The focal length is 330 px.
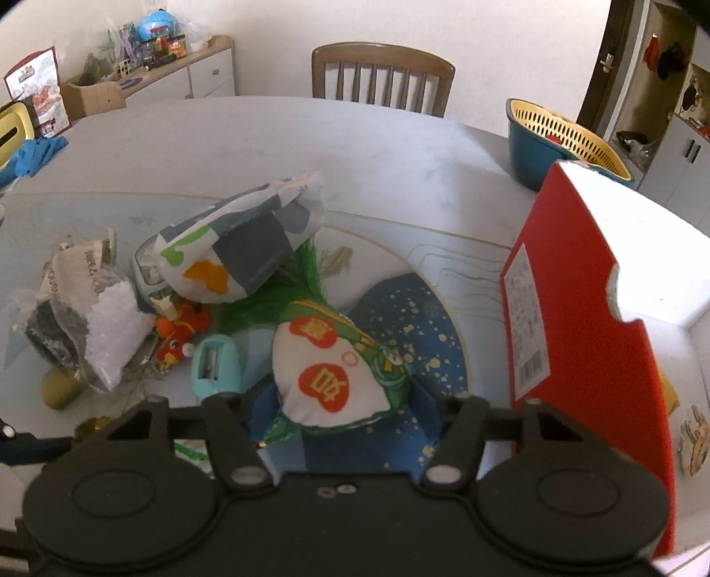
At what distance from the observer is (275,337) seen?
0.466 ft

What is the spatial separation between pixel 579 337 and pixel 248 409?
142mm

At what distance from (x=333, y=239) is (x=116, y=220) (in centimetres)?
22.5

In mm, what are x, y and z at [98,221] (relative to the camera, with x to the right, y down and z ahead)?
(-263, -87, 269)

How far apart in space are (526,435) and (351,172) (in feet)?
1.015

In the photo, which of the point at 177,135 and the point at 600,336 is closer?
the point at 600,336

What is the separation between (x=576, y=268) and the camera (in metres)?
0.136

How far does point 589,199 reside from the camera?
137 mm

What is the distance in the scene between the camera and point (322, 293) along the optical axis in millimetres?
224

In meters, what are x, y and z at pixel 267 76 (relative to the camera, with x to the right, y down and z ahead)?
(-0.294, -0.837, 0.985)

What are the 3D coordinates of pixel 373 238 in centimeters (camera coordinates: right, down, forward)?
(2.2, -5.3, 26.3)

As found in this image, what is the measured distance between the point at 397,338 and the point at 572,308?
108mm

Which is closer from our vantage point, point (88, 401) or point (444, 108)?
point (88, 401)

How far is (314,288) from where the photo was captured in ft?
0.724

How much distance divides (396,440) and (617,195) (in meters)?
0.216

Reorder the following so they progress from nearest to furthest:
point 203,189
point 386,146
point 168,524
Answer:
point 168,524 < point 203,189 < point 386,146

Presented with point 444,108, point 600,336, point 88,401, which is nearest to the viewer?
point 600,336

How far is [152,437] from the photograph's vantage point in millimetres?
65

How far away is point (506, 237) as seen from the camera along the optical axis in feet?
0.916

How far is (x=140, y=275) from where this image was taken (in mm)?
195

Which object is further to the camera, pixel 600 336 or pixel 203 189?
pixel 203 189

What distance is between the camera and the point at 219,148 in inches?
13.93

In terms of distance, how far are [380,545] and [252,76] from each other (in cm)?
134.4
